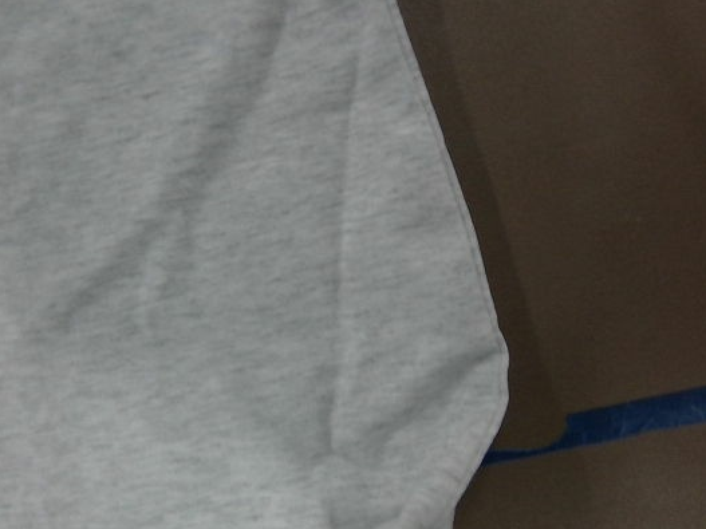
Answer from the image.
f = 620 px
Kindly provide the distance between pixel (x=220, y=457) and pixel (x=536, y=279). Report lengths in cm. 11 cm
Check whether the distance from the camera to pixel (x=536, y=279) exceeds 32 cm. no
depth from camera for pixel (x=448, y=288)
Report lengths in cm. 17 cm
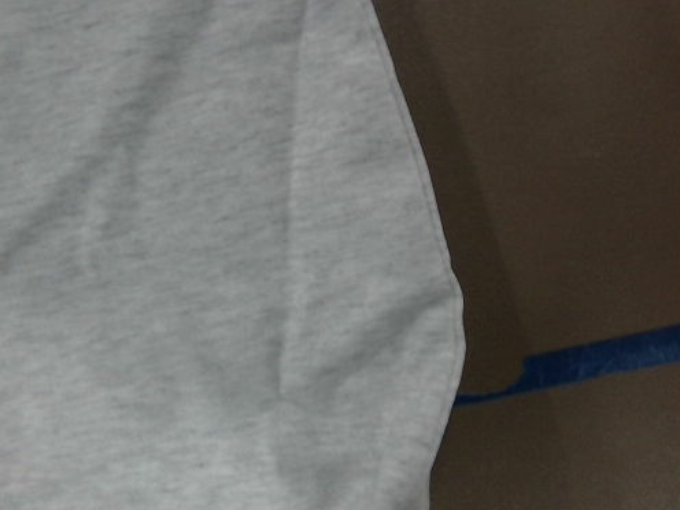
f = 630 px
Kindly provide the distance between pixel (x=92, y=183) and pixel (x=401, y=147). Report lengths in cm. 9 cm
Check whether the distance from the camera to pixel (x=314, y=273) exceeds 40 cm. no
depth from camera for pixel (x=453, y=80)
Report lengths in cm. 17 cm
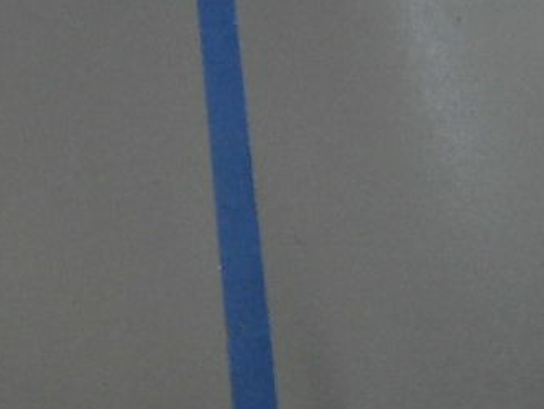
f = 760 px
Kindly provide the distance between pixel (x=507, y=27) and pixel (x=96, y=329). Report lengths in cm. 14 cm
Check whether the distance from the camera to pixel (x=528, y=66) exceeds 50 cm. no
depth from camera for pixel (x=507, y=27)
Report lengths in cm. 22 cm
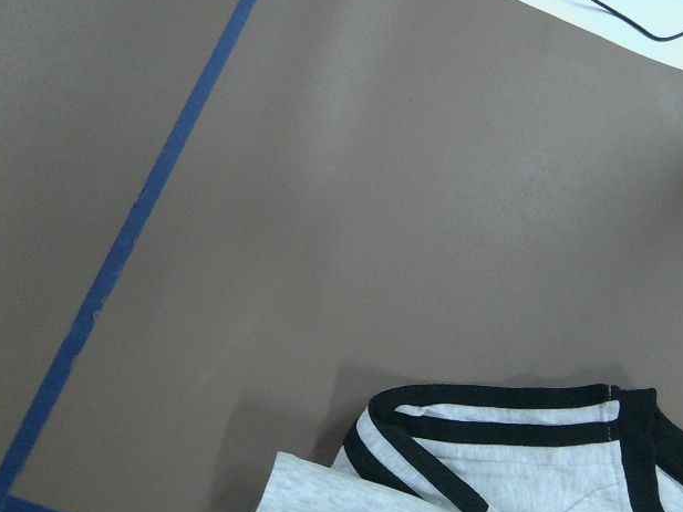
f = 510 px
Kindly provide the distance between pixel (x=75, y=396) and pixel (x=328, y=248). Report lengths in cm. 15 cm
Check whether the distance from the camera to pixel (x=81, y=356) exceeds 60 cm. no
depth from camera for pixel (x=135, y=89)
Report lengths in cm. 29 cm
